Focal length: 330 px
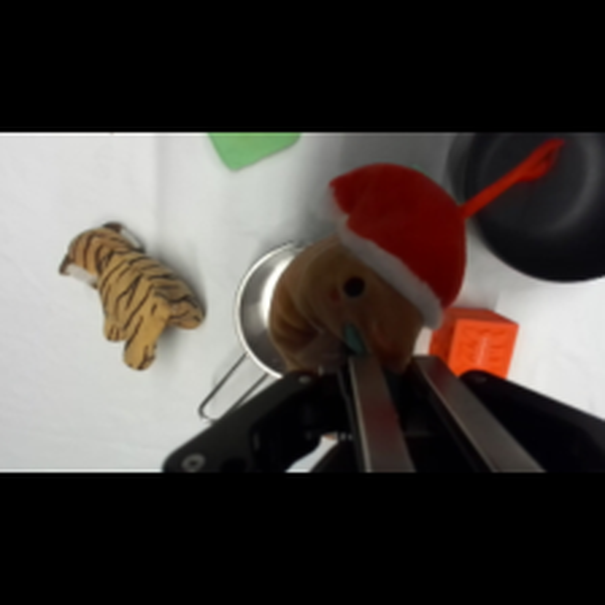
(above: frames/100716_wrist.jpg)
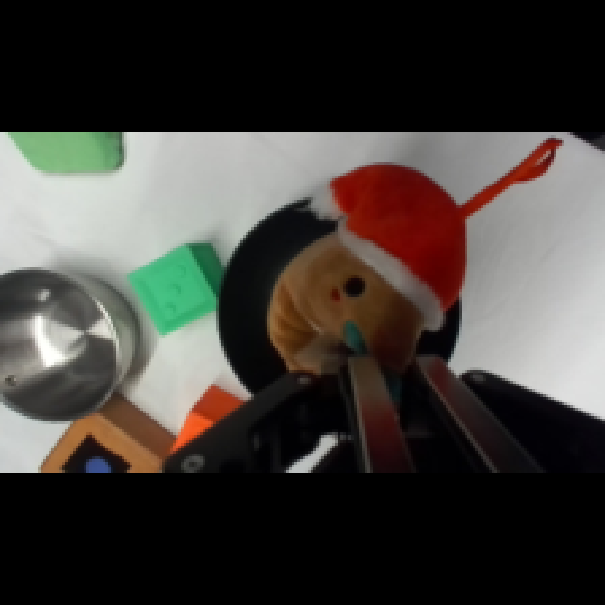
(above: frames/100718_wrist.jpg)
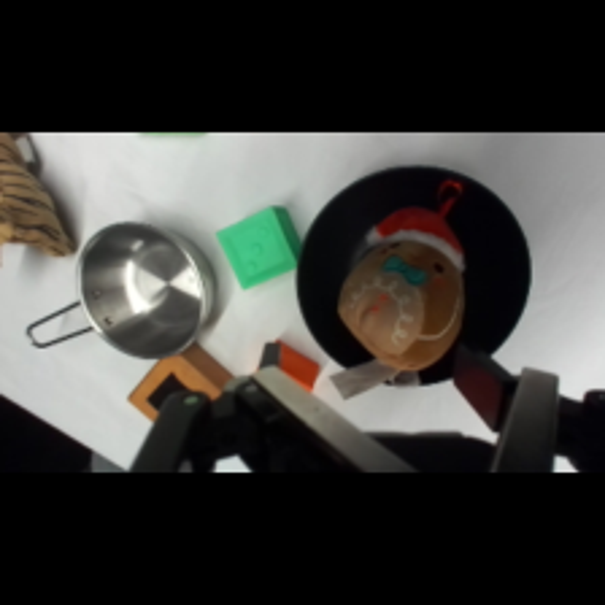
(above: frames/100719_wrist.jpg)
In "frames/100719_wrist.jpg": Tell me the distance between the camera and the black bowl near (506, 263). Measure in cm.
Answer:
25.7
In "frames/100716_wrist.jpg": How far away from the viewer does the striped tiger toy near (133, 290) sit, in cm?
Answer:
27.7
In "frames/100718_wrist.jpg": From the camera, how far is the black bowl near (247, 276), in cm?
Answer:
25.9
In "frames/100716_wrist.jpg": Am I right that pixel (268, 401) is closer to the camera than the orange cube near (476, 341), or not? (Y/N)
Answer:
Y
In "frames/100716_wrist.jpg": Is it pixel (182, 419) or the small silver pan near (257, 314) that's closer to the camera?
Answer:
small silver pan near (257, 314)
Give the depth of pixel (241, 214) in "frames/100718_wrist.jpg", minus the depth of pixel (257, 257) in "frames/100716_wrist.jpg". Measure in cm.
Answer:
-4.7
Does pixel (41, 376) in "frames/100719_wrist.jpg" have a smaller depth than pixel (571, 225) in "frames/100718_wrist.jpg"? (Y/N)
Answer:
N
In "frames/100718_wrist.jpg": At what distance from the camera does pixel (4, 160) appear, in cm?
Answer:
29.1
